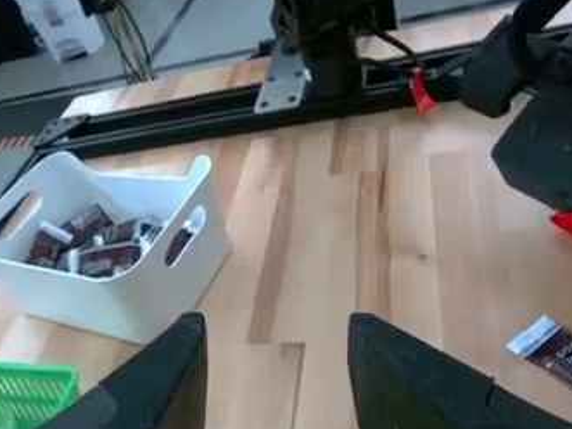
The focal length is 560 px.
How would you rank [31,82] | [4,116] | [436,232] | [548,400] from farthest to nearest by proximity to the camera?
[31,82], [4,116], [436,232], [548,400]

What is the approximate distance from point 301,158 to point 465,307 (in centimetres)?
23.2

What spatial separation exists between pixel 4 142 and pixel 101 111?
256.1cm

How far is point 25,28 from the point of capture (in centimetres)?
387.6

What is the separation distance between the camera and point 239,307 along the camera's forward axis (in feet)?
1.368

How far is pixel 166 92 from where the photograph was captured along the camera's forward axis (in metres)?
0.726

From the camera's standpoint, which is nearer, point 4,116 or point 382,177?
point 382,177

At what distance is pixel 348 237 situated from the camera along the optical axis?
0.446 metres

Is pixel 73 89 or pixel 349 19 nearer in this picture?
pixel 349 19

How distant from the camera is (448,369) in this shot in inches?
3.20

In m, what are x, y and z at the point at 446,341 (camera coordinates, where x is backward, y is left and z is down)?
(-0.353, -0.098, 0.079)

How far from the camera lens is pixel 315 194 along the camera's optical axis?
0.497 metres

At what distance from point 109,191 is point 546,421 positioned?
1.609 feet

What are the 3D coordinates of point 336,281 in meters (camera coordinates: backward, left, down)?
(-0.415, -0.035, 0.049)

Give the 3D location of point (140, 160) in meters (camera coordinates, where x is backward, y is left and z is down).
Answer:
(-0.622, 0.165, -0.061)

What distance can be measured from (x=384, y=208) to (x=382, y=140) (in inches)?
3.76

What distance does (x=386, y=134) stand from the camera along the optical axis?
1.784 ft

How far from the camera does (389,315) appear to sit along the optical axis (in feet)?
1.241

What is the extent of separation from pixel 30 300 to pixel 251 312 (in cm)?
18.3

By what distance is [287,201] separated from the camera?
500 mm

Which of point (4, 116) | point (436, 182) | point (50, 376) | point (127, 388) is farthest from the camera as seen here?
point (4, 116)

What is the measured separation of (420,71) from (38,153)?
452mm

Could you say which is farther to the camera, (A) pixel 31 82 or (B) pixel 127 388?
(A) pixel 31 82
